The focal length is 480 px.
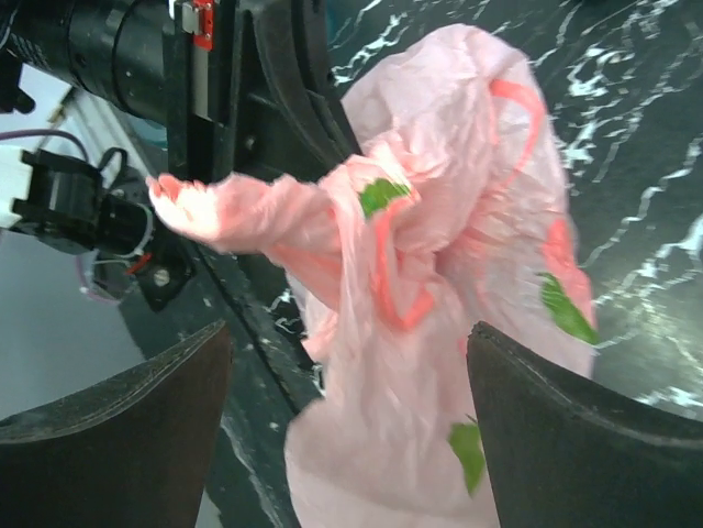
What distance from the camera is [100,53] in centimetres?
20.2

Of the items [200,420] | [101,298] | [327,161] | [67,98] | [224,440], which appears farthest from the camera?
[67,98]

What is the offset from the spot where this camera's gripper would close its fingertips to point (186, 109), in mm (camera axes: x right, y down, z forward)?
(-64, -81, 39)

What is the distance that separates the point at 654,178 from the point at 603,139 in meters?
0.045

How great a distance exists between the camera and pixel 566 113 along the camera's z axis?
0.357m

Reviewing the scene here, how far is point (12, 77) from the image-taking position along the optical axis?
0.232m

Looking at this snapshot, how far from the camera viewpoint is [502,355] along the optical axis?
11.4cm

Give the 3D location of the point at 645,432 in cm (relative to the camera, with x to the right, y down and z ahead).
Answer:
(4.0, 2.3, 6.4)

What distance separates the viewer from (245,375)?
450 millimetres

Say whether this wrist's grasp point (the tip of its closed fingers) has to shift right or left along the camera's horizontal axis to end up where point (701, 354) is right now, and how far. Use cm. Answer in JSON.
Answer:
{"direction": "right", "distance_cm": 21.4}

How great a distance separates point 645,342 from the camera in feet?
0.986

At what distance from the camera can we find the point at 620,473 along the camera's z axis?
0.063 m

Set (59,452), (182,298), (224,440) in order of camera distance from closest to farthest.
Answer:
(59,452), (224,440), (182,298)

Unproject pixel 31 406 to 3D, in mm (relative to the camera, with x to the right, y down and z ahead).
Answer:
(-408, 181, 601)

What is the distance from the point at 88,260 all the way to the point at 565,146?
1.849ft

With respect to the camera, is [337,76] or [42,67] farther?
[337,76]

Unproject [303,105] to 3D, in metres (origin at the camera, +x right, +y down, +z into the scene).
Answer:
(-0.020, -0.065, 0.196)

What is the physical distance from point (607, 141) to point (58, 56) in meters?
0.339

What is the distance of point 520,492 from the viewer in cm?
10.1

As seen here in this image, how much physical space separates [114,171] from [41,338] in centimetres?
24.1

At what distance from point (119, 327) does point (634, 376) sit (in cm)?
51.5

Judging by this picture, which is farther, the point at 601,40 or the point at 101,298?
the point at 101,298

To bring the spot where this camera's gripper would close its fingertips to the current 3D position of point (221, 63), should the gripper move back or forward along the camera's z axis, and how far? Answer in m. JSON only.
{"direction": "forward", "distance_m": 0.026}

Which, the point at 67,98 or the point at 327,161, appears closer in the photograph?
the point at 327,161

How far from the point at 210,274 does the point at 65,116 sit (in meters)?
0.425

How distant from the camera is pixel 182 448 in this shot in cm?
10.5

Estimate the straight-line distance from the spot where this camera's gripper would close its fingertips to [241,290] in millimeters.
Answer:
347
